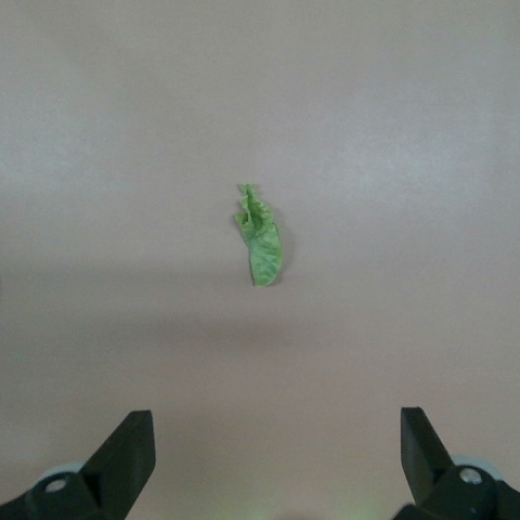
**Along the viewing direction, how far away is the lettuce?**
61.6 cm

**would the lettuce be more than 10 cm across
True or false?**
false

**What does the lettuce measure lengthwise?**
15.0 cm

